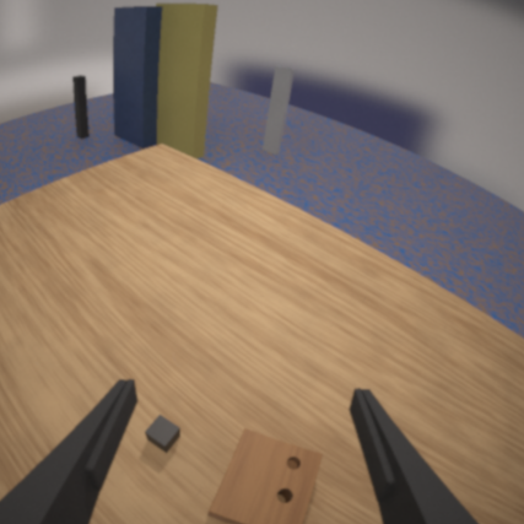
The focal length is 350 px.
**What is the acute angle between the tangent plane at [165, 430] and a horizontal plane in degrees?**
0

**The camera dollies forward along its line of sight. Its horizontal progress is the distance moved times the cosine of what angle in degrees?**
40

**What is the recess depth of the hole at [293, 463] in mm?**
11

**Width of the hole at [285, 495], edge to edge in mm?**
13

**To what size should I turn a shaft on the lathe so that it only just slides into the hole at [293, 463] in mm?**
12

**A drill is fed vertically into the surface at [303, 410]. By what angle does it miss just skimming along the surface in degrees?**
90

